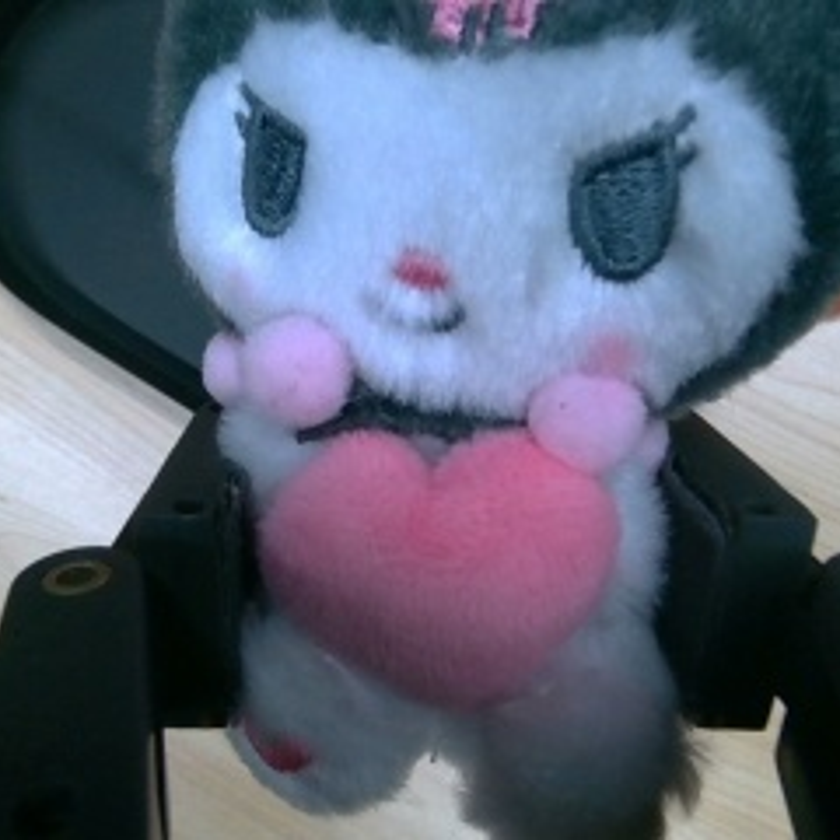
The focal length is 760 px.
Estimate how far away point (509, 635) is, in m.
0.072
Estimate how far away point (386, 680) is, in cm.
7.6
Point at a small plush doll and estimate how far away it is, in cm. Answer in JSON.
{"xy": [565, 260], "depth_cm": 7.1}
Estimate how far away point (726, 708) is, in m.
0.080
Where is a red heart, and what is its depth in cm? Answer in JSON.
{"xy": [435, 568], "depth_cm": 7.2}
